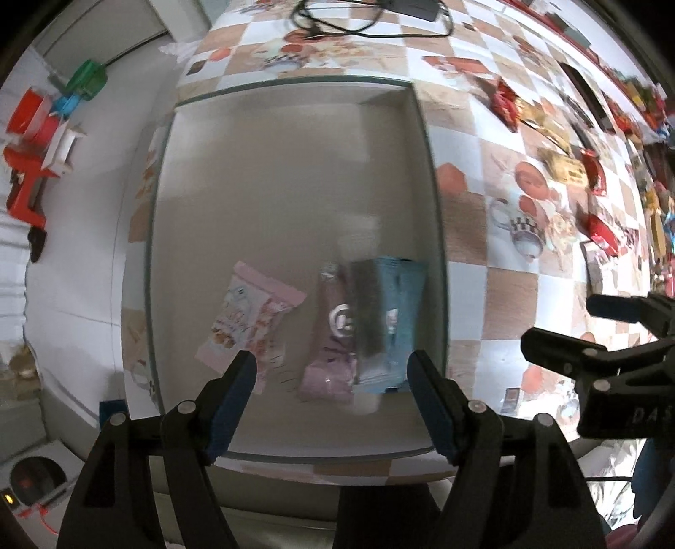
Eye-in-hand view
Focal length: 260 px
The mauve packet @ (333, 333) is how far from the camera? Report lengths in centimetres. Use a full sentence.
Measured from the camera, the mauve packet @ (333, 333) is 16.0 centimetres away.
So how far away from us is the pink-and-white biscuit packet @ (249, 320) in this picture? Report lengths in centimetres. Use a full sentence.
Looking through the camera, the pink-and-white biscuit packet @ (249, 320) is about 16.3 centimetres away.
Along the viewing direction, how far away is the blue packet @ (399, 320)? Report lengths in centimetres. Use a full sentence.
The photo places the blue packet @ (399, 320) at a depth of 15.0 centimetres.
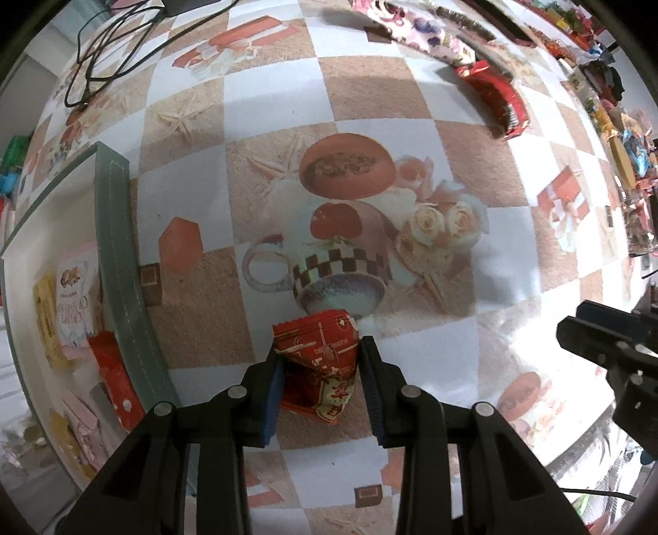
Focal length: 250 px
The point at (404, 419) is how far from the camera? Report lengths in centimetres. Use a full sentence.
Measured from the camera, the point at (404, 419) is 6.7 centimetres away.
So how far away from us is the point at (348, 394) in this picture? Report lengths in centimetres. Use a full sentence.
Looking through the camera, the point at (348, 394) is about 10.4 centimetres away.
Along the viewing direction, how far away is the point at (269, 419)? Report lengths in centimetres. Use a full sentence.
The photo places the point at (269, 419) at a depth of 7.3 centimetres.
